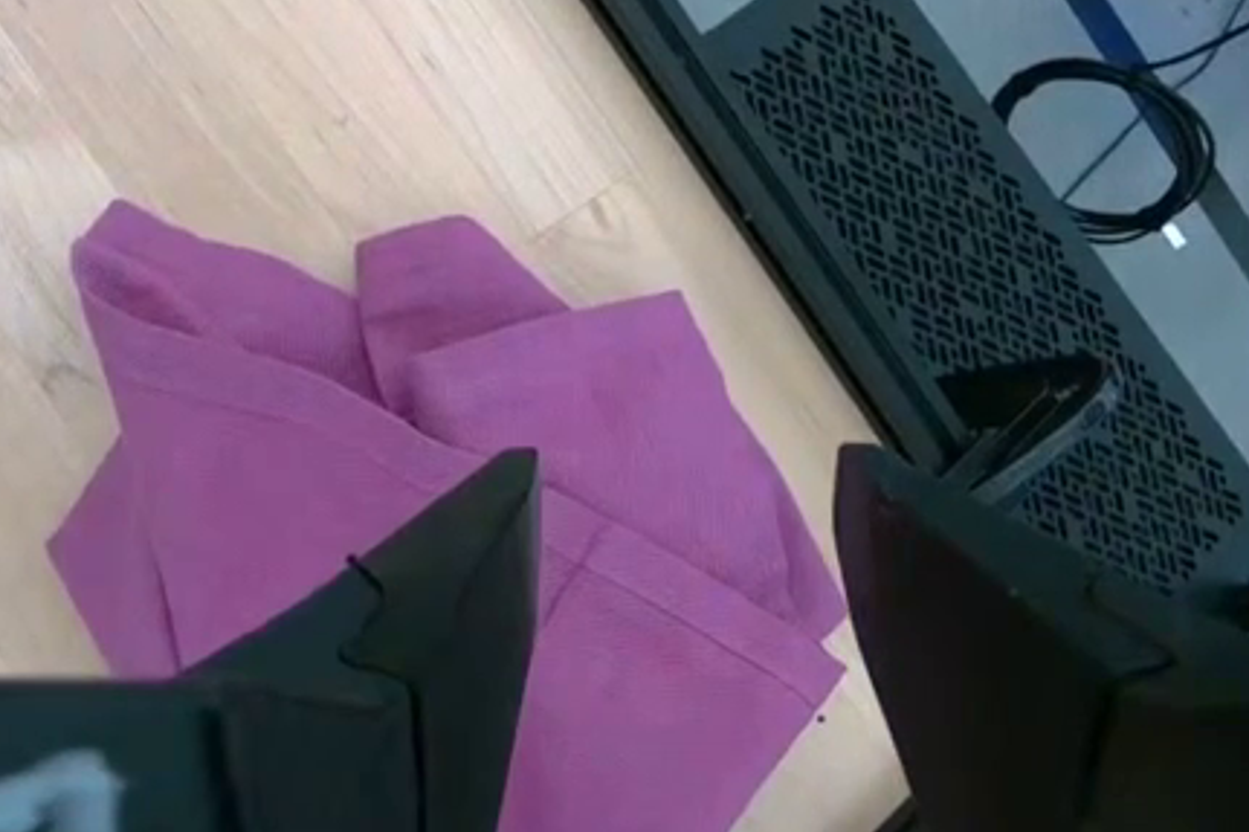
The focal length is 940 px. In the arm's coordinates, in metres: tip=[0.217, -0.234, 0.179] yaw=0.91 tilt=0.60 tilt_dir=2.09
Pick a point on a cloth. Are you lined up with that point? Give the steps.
Cloth: at (392, 465)
Spot straight below the gripper: (477, 497)
Offset right in the picture ≈ -0.028 m
Offset up in the picture ≈ 0.008 m
Picture right, in the arm's axes = (cos(yaw), sin(yaw)) = (cos(0.91), sin(0.91)) = (0.614, 0.790)
Picture up, in the arm's axes = (-sin(yaw), cos(yaw)) = (-0.790, 0.614)
Move = offset right · picture right + offset up · picture up = -0.028 · (0.614, 0.790) + 0.008 · (-0.790, 0.614) = (-0.024, -0.017) m
Goal = tip + move = (0.217, -0.234) + (-0.024, -0.017) = (0.193, -0.251) m
Distance to move = √((-0.024)² + (-0.017)²) = 0.029 m
Lined up (within 0.02 m)? 0.029 ≥ 0.02, so no
